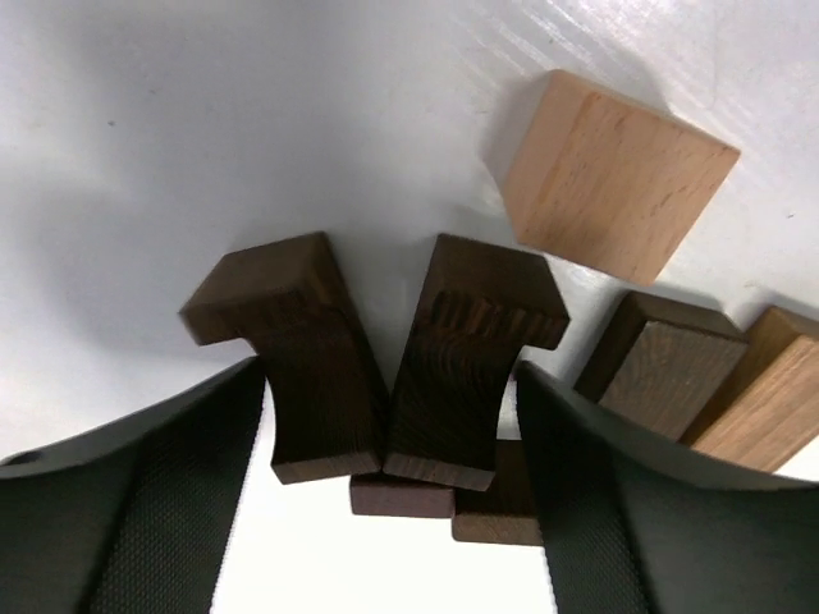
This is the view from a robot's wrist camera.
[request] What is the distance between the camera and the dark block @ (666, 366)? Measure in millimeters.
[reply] 130 mm.
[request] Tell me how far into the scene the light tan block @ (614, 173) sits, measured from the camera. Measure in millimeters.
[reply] 88 mm.
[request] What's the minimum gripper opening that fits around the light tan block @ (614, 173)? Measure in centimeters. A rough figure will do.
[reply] 4 cm.
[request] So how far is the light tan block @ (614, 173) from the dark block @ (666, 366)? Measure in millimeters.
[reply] 64 mm.
